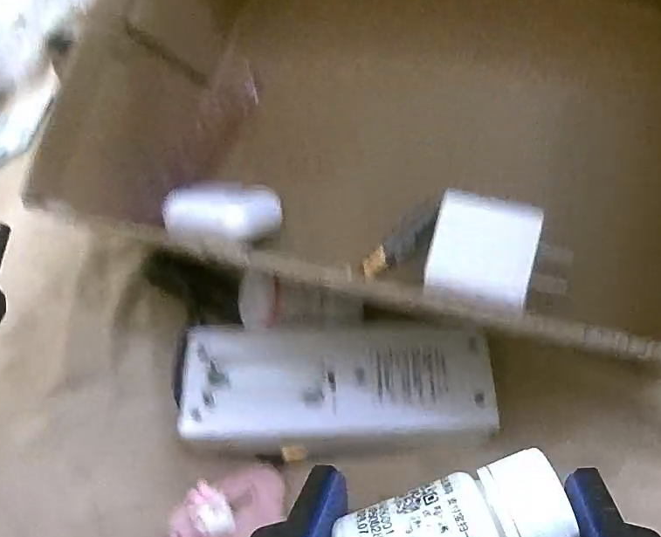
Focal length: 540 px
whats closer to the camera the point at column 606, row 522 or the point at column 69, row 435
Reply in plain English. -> The point at column 606, row 522.
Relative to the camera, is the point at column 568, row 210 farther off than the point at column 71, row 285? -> No.
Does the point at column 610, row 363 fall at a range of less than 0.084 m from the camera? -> No.
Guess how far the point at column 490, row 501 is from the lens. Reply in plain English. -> I'd estimate 0.090 m.
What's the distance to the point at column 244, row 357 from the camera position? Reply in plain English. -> The depth is 0.209 m.
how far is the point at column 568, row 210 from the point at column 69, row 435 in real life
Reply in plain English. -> About 0.264 m, straight-line.
